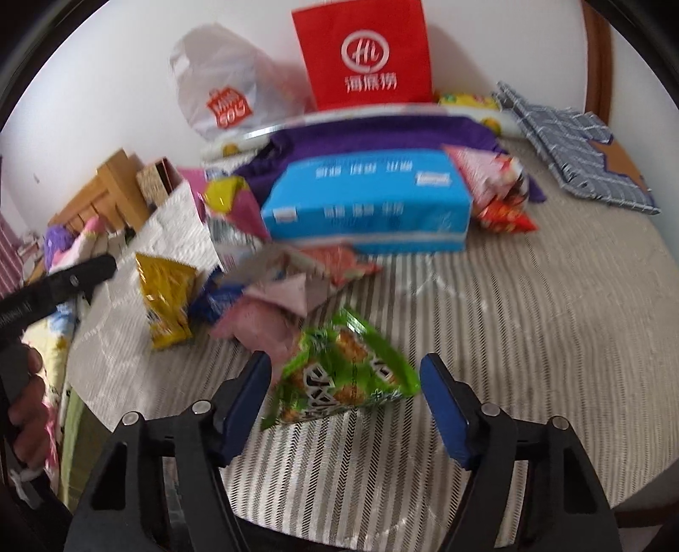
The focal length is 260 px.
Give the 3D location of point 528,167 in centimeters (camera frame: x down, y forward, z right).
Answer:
(-17.7, 28.2, 26.9)

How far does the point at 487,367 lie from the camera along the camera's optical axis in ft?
0.470

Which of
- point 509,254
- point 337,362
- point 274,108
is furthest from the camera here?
point 274,108

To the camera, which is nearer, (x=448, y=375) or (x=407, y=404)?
(x=448, y=375)

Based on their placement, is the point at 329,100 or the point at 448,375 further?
the point at 329,100

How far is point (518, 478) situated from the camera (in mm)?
95

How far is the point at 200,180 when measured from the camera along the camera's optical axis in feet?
0.693

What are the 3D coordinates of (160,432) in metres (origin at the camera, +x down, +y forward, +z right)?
(0.046, 0.059, -0.059)

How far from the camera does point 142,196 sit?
71.4 centimetres

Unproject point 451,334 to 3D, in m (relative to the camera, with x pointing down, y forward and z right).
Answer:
(0.030, 0.162, 0.071)

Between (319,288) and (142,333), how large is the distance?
0.657ft

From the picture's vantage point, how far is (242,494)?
0.377ft

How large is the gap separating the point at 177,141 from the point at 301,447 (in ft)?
2.916

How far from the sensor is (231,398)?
3.01 inches

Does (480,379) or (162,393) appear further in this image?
(162,393)

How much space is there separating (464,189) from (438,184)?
20 mm

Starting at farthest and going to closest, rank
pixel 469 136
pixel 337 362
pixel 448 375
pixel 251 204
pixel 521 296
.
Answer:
pixel 469 136
pixel 251 204
pixel 521 296
pixel 337 362
pixel 448 375

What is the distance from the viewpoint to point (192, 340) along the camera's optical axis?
0.195m

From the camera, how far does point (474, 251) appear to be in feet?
0.663

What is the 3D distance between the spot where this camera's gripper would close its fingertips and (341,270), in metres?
0.065

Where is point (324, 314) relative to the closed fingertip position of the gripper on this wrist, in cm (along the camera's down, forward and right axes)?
(-1.8, 6.0, -1.6)

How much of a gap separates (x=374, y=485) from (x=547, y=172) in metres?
0.427

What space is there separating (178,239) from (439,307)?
1.093ft

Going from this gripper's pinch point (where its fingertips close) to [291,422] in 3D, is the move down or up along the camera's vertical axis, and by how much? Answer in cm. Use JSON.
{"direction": "down", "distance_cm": 4.2}

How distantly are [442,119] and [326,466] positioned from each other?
46.9cm

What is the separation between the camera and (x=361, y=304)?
0.189 meters

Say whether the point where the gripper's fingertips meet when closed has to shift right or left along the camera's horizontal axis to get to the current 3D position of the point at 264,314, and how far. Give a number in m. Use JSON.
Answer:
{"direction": "left", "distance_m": 0.055}
